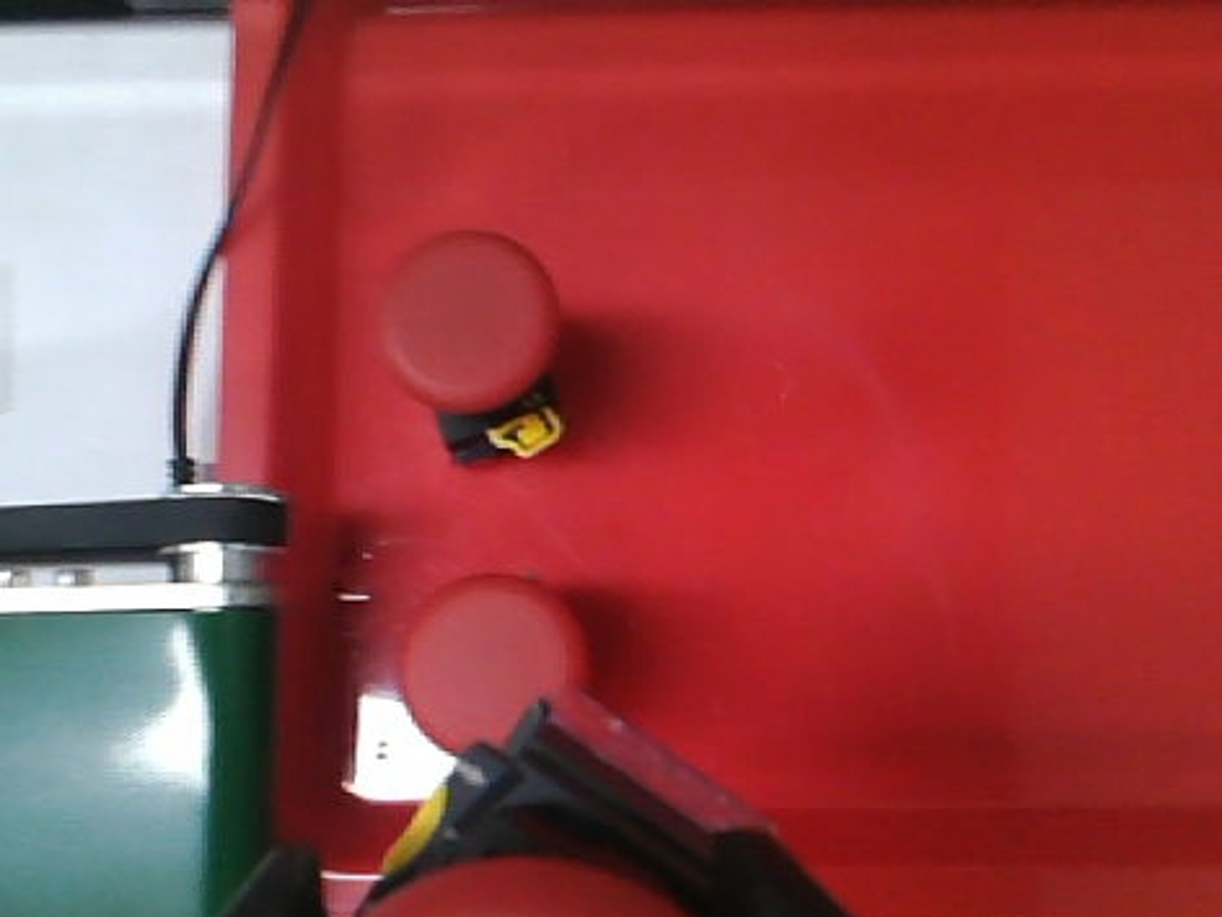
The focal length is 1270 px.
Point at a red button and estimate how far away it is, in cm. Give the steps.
Pixel: (469, 312)
Opposite edges: (469, 231), (469, 410)
Size in the image = 410 - 231 = 179 px
Physical size ~ 3.8 cm
Distance = focal length * physical size / size in the image = 1270 * 3.8 / 179 = 27.0 cm
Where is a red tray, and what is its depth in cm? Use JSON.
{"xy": [935, 516], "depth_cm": 32.5}
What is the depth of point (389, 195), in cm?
34.4
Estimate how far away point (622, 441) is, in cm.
33.3
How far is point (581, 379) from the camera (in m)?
0.335
